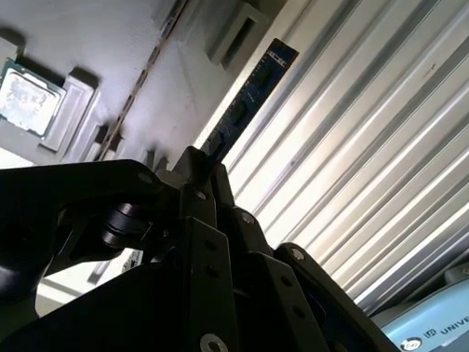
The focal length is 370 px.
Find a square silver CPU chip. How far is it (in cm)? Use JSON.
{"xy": [26, 100], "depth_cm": 22.0}
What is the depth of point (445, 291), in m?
0.286
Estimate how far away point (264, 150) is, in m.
0.258
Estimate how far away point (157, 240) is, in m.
0.110
